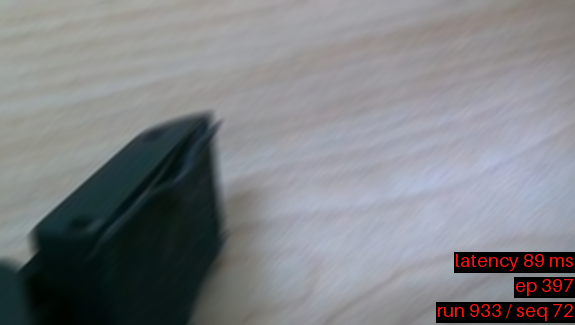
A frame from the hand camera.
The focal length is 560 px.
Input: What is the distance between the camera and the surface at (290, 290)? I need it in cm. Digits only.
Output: 10.0
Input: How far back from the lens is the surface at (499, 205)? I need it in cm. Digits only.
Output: 9.9
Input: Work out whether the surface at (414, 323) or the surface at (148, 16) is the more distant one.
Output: surface at (148, 16)
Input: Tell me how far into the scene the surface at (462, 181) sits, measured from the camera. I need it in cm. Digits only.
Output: 10.3
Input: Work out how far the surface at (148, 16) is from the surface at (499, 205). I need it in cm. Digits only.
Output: 8.6
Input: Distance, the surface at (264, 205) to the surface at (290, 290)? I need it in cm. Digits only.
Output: 1.7
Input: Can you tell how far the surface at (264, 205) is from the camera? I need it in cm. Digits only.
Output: 10.7
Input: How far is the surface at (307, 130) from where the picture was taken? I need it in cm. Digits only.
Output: 11.2
